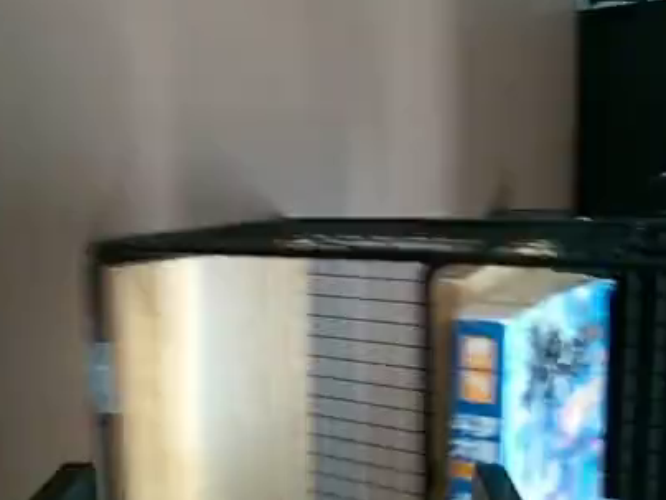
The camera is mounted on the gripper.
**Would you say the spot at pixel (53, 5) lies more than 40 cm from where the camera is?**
no

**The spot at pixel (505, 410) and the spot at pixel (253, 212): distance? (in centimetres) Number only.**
21.9

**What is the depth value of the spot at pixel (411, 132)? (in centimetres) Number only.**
57.5

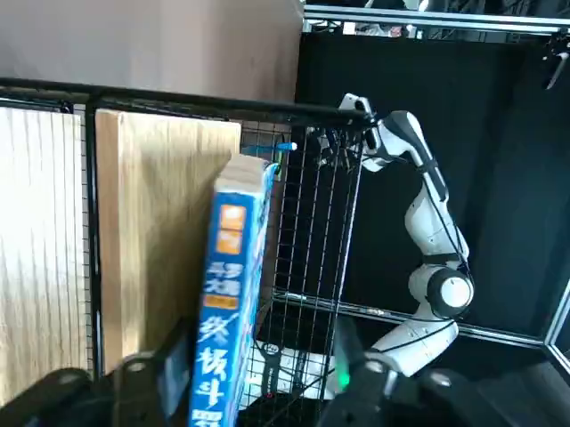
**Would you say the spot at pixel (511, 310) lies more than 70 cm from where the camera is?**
yes

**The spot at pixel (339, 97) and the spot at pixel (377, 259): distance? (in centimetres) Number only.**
64.1

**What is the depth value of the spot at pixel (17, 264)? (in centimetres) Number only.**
25.3

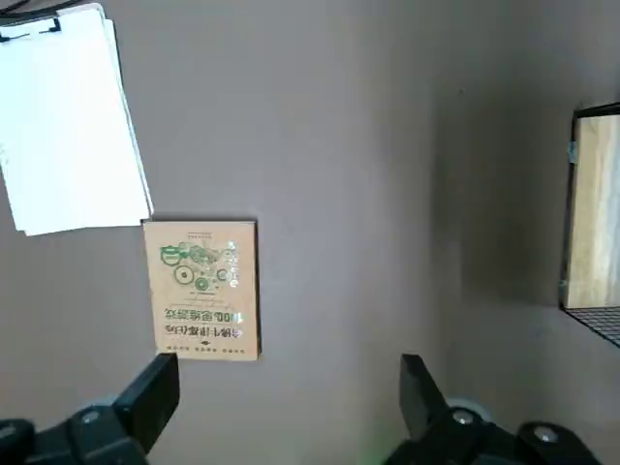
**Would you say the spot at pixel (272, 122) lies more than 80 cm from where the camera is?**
no

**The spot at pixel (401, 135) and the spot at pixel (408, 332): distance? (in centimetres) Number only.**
31.2

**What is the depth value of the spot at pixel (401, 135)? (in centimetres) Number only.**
54.6

